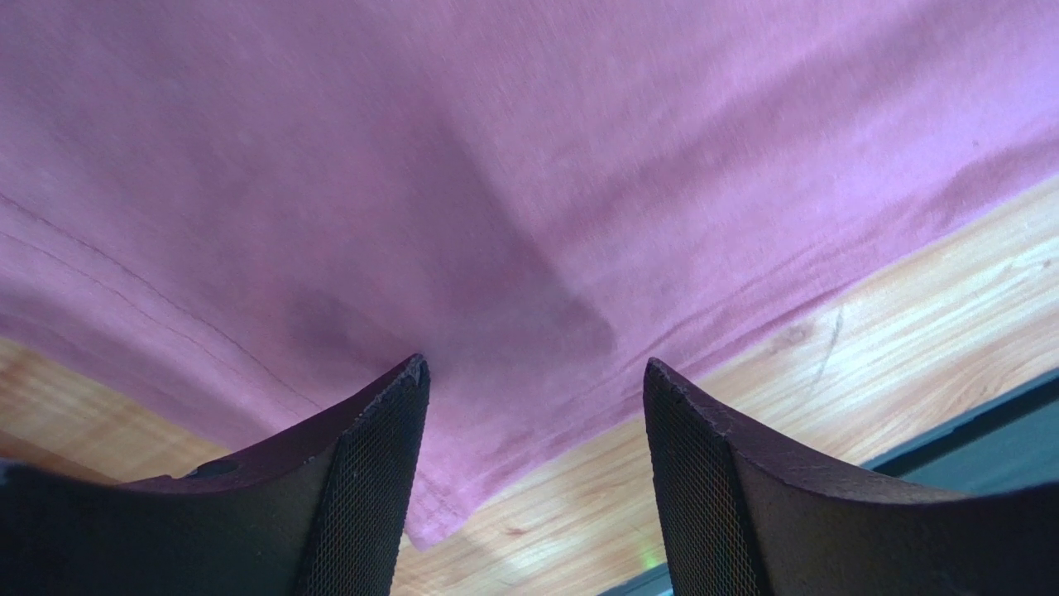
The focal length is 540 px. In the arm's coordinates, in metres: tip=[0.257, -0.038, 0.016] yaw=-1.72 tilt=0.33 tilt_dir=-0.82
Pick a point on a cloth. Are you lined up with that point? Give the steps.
Cloth: pixel (542, 191)
Going straight down, the gripper lands at: (526, 345)
Offset right in the image ~ 0.003 m
Offset up in the image ~ 0.049 m
Image right, in the arm's axes = (cos(yaw), sin(yaw)) = (cos(-1.72), sin(-1.72)) = (-0.149, -0.989)
Image up, in the arm's axes = (-sin(yaw), cos(yaw)) = (0.989, -0.149)
Move = offset right * image right + offset up * image up = 0.003 * (-0.149, -0.989) + 0.049 * (0.989, -0.149) = (0.048, -0.010) m
Target = tip + move = (0.257, -0.038) + (0.048, -0.010) = (0.305, -0.048) m
Length of the move = sqrt(0.048**2 + (-0.010)**2) = 0.049 m
Lined up (within 0.02 m)? 0.049 >= 0.02, so no
